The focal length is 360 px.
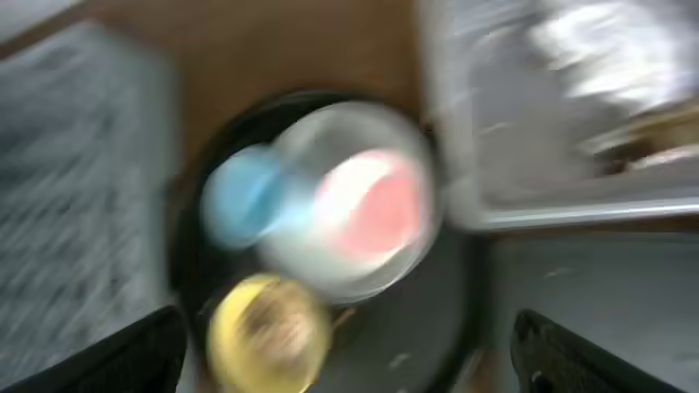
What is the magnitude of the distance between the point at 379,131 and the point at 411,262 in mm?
131

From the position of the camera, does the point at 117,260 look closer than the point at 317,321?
No

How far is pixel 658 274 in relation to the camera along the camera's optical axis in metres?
0.262

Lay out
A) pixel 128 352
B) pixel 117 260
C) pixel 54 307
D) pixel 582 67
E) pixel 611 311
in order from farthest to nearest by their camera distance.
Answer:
pixel 54 307
pixel 117 260
pixel 611 311
pixel 582 67
pixel 128 352

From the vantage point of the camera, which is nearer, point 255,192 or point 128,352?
point 128,352

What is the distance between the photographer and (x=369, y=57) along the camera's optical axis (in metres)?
0.368

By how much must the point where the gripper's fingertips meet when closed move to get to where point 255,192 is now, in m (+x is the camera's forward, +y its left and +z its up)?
(0.219, 0.081, 0.037)

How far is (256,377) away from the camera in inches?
14.47

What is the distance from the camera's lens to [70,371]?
0.197 ft

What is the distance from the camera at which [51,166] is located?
0.524 m

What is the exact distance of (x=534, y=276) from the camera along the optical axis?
0.295 meters

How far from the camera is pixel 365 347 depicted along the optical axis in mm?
351

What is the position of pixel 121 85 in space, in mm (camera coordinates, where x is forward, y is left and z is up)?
(424, 271, 132)

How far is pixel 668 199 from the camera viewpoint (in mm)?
260

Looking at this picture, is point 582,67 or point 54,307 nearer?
point 582,67

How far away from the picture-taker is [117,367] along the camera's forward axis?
6.8cm

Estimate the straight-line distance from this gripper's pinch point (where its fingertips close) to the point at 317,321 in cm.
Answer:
28.4

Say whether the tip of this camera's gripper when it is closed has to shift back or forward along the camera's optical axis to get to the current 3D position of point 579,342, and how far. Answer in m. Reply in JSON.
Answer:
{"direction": "back", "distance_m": 0.023}

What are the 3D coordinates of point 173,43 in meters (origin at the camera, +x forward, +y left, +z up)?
(0.487, 0.240, 0.211)

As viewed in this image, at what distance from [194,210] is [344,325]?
9.19 inches

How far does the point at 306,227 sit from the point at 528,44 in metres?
0.271

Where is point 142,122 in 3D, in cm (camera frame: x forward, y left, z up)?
(43.9, 25.4, 9.0)

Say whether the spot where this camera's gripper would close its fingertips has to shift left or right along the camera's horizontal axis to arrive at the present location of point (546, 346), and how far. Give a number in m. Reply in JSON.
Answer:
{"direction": "right", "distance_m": 0.045}

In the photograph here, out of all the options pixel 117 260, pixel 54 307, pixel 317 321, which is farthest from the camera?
pixel 54 307

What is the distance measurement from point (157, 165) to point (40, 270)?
0.268 meters

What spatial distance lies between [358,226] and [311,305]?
0.095 metres

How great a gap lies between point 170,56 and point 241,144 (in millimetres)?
190
